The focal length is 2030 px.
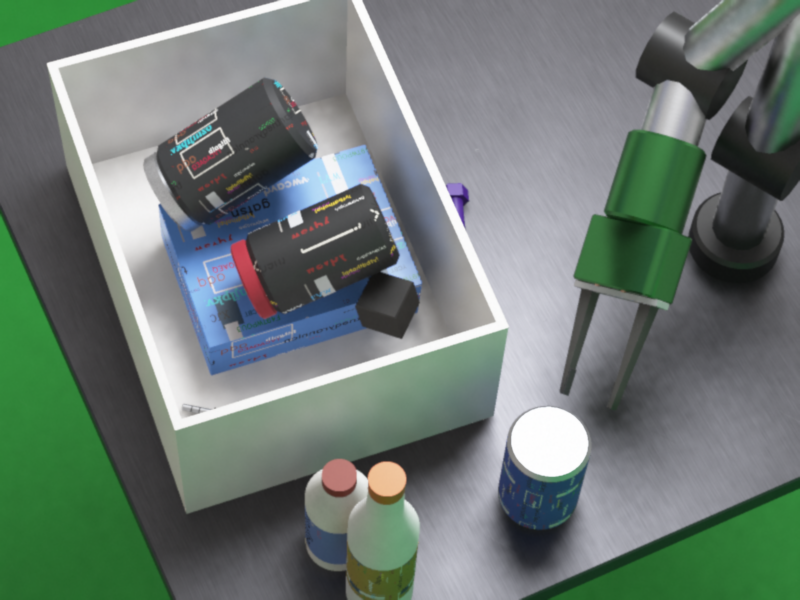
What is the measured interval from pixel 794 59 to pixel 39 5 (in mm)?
1849

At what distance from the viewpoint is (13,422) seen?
9.589 feet

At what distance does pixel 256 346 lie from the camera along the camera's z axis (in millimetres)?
1885

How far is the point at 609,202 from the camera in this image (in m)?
1.784

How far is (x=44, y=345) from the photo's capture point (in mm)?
2987

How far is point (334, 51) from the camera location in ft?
6.583

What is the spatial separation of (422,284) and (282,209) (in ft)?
0.515

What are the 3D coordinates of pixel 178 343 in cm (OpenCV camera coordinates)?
(-21.0, 4.1, 192.2)

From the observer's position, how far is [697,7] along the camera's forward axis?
215.0cm

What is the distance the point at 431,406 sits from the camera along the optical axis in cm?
183.2

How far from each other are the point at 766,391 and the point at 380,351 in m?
0.368

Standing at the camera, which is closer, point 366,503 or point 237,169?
point 366,503

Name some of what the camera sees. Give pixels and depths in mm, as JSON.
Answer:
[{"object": "bottle", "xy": [382, 539], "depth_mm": 1658}, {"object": "block", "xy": [387, 304], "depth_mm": 1831}]

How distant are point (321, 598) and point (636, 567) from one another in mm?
1122

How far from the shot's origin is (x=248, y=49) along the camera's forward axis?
195.3cm

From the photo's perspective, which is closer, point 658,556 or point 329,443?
point 329,443

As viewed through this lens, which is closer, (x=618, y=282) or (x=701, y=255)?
(x=618, y=282)

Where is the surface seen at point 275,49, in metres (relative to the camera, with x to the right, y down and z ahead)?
(-0.121, -0.243, 1.969)
